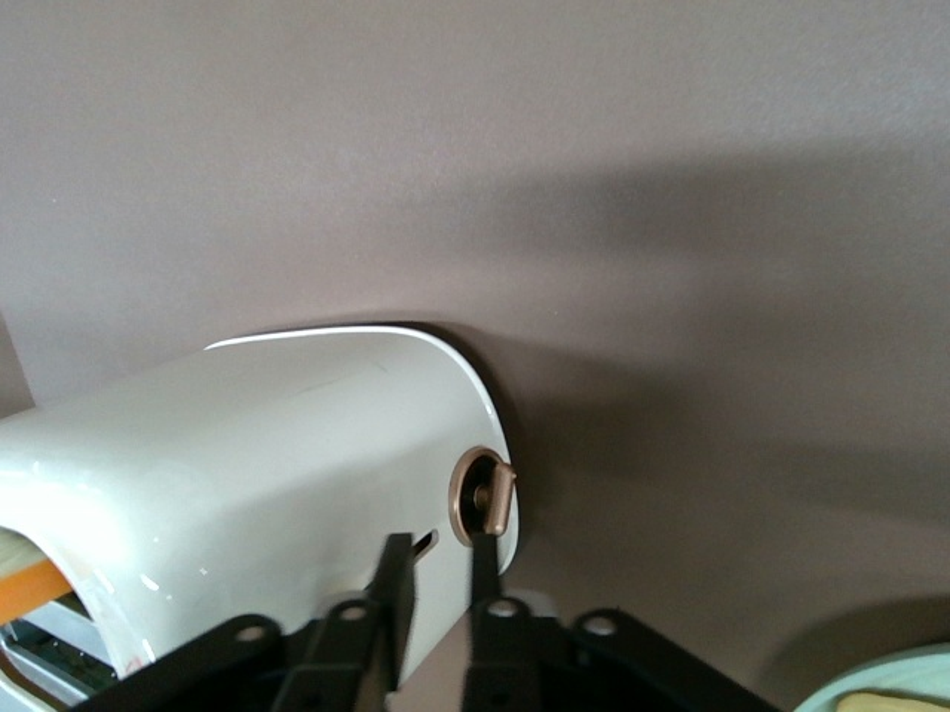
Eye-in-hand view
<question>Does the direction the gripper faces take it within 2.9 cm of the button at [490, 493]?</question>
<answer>Yes.</answer>
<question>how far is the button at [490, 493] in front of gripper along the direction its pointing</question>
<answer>Still 3.1 in.</answer>
